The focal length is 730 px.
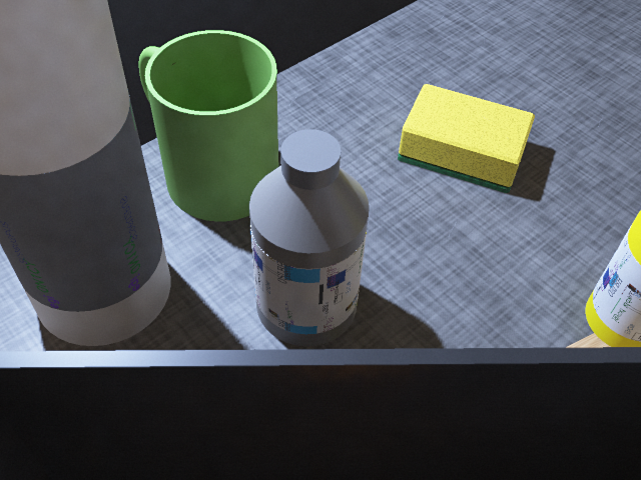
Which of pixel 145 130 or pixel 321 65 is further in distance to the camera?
pixel 145 130

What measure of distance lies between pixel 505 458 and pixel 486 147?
0.254m

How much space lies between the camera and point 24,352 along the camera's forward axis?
25.4 cm

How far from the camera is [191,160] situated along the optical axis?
0.469 m

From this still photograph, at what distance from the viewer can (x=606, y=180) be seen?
1.806ft

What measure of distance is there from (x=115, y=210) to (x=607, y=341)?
30.7 centimetres

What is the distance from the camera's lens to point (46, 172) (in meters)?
0.330

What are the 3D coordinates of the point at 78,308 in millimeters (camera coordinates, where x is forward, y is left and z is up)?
(416, 139, -39)

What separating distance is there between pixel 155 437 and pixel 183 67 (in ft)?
0.922

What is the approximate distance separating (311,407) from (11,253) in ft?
0.664

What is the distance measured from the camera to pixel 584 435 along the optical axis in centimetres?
31.0

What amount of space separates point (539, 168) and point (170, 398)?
37.8 centimetres

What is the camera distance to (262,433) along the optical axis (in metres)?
0.300

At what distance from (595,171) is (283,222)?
0.292 meters

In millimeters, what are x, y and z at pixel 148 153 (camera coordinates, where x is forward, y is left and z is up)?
(553, 131, 66)

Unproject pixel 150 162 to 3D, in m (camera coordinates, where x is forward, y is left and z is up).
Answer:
(0.548, 0.128, 0.058)

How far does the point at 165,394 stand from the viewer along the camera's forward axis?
0.884 ft

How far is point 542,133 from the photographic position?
1.902ft

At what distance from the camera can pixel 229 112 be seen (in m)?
0.437
